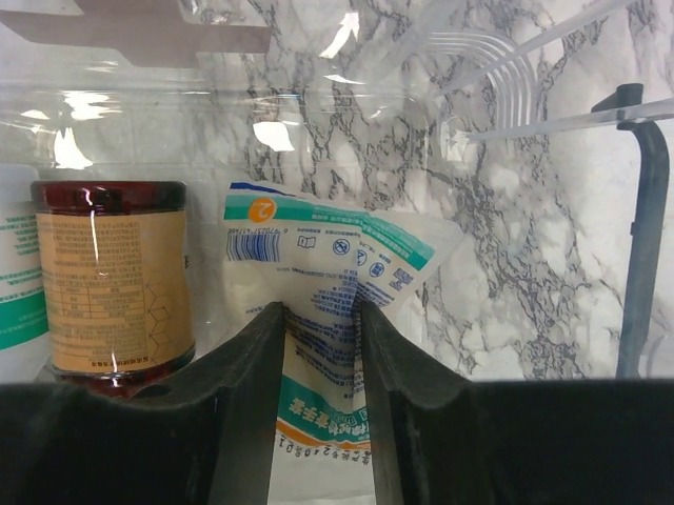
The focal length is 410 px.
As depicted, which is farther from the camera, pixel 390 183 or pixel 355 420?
pixel 390 183

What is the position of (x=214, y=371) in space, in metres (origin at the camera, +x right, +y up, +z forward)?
(-0.026, -0.024, 0.084)

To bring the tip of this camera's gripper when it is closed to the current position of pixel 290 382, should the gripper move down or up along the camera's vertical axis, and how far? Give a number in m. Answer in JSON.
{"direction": "down", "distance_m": 0.024}

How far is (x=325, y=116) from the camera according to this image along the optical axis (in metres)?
0.167

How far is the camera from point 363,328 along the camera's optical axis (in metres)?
0.121

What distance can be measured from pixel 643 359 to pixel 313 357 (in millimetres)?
188

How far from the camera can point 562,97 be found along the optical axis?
0.182m

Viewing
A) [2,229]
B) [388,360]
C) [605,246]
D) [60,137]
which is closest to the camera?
[388,360]

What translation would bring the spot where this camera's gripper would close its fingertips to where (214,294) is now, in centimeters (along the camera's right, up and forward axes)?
(-4.6, 0.3, 2.3)

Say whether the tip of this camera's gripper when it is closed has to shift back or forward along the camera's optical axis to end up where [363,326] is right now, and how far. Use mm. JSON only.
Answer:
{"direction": "back", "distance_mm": 28}

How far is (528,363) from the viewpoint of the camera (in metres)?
0.204

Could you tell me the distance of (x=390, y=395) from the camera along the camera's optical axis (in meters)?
0.067

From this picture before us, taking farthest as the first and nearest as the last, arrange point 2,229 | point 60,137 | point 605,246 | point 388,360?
point 605,246, point 60,137, point 2,229, point 388,360

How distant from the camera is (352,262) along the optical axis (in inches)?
5.14

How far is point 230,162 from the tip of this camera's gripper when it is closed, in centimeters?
6.9

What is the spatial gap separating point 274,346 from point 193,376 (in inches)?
1.29

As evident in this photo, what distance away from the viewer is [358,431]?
0.137m

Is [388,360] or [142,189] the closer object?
[388,360]

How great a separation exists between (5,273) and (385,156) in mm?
139

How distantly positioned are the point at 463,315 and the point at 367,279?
7.8 cm

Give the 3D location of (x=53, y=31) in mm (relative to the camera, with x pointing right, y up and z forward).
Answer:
(-65, 51, 93)

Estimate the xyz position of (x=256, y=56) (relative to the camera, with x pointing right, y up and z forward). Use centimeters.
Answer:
(-3.2, 7.6, 15.8)

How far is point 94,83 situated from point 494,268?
0.181 m

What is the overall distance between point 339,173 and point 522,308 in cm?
11.0

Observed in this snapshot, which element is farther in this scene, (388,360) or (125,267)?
(125,267)

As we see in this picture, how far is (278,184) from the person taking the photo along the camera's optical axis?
0.155m

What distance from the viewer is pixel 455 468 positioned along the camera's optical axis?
0.124 ft
